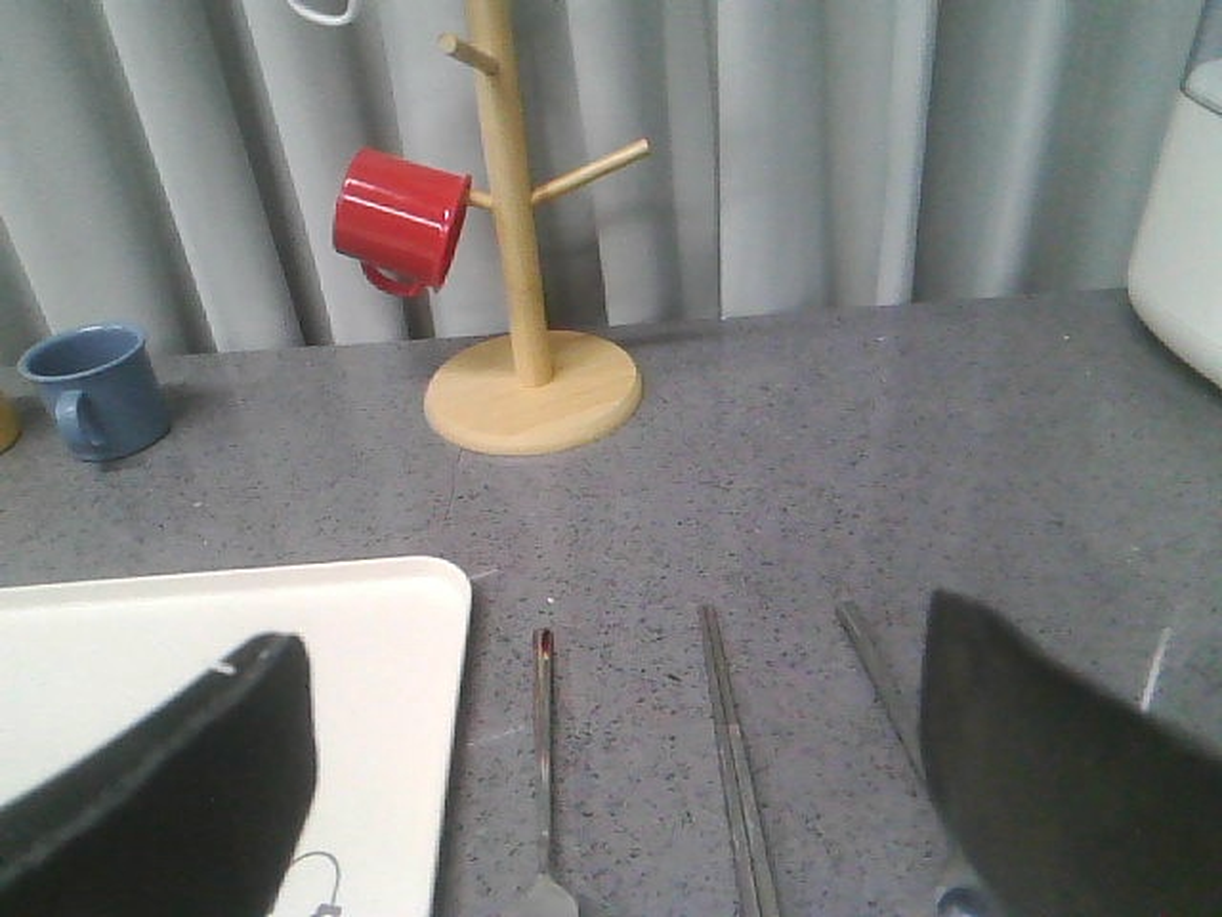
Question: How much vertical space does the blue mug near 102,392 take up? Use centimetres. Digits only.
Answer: 6.6

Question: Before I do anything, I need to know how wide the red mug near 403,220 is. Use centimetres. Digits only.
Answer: 7.5

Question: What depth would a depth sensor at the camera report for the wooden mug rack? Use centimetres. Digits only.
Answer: 63.6

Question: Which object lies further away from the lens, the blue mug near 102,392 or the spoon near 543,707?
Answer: blue mug

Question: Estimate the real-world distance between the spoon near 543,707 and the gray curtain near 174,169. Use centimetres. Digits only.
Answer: 47.7

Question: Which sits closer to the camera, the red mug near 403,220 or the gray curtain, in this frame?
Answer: red mug

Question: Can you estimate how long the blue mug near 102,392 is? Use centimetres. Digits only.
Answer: 9.3

